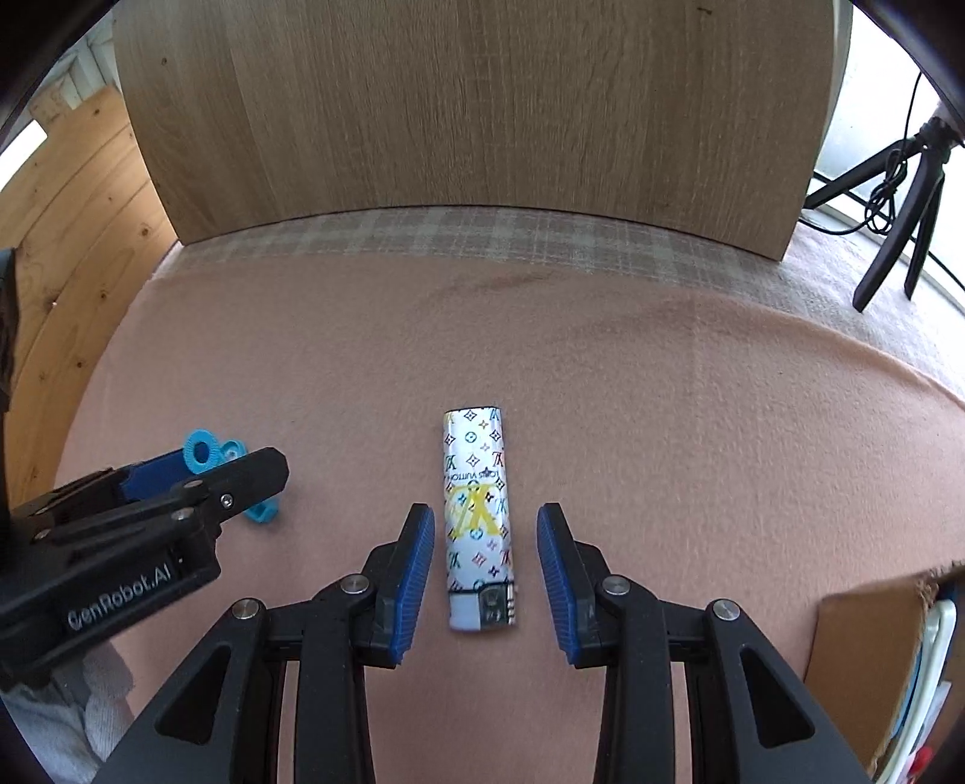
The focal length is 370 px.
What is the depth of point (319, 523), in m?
0.140
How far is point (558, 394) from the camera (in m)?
0.152
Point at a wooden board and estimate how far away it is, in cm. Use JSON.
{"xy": [471, 121], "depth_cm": 16.5}
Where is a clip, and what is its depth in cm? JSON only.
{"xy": [211, 453], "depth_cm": 13.3}
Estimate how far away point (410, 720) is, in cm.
10.4
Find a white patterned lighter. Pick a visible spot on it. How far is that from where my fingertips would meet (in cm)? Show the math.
Where the fingertips would meet: at (487, 521), depth: about 12.9 cm
White patterned lighter: at (480, 519), depth: about 12.5 cm
Ahead = object depth - fingertip depth = 12.5 - 12.9 = -0.4 cm
Right of the fingertips: about -0.3 cm
Down from the fingertips: about -0.2 cm
Straight-line distance = sqrt(ahead^2 + right^2 + down^2) = sqrt((-0.4)^2 + (-0.3)^2 + (-0.2)^2) = 0.5 cm
